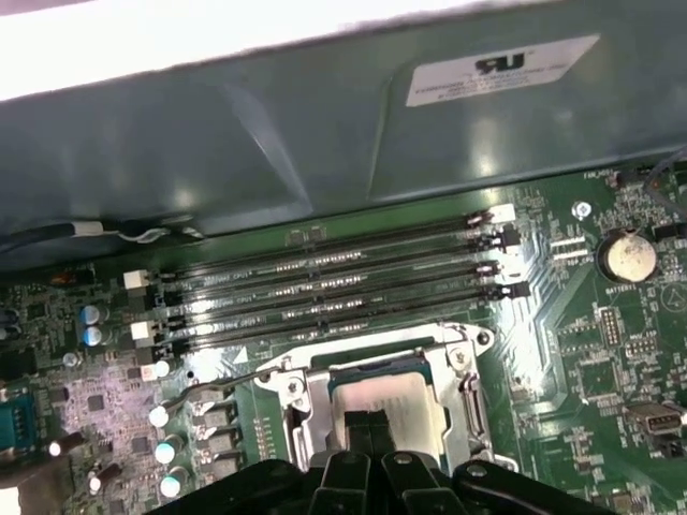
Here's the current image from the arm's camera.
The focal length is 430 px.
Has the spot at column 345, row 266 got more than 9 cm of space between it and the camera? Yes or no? yes
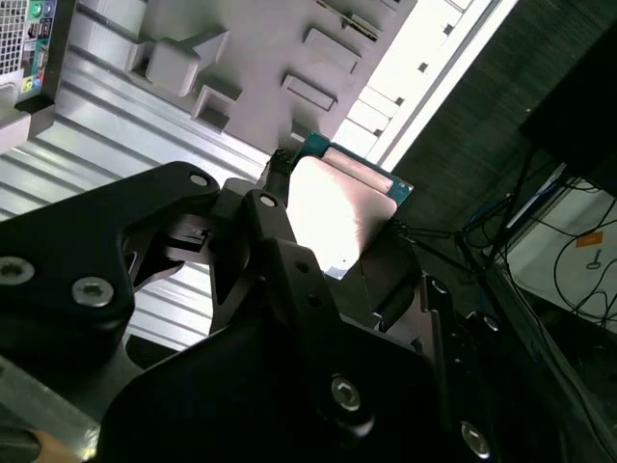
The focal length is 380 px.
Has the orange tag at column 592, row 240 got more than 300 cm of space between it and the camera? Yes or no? no
